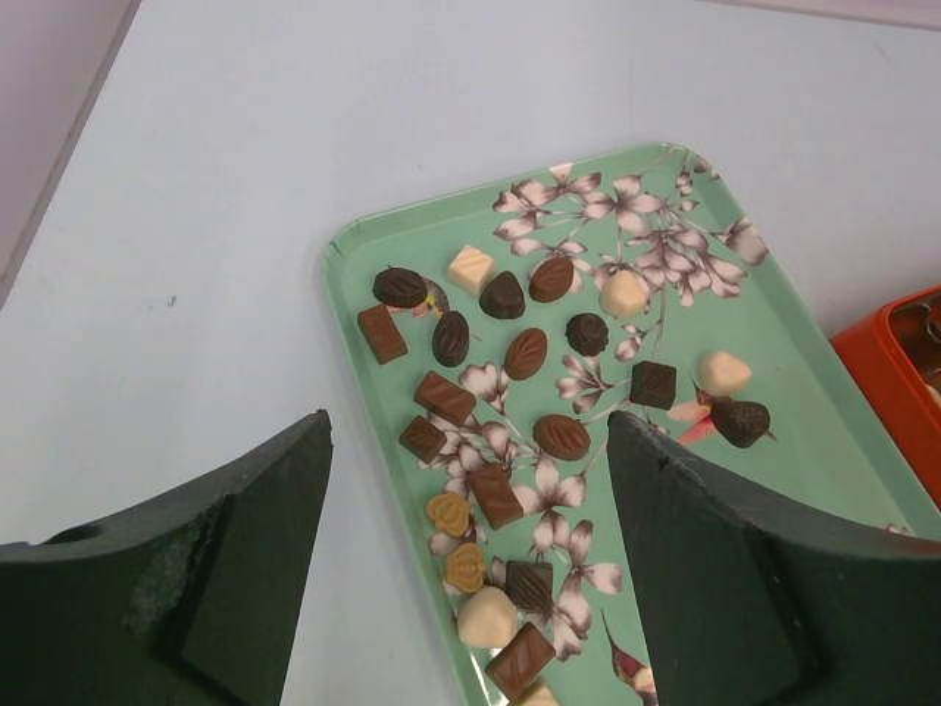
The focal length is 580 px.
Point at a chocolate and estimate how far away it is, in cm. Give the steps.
Location: (377, 324)
Opposite edges: (369, 309), (394, 358)
Size in pixels = √((394 − 369)² + (358 − 309)²) = 55 px
Actual size ≈ 3.5 cm
Depth = focal length × actual size ÷ size in pixels = 580 × 3.5 ÷ 55 = 36.9 cm
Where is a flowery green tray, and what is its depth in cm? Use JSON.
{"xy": [649, 209], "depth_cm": 43.7}
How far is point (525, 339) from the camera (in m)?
0.37
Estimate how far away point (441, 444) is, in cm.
34.9
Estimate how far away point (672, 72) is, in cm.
50.4
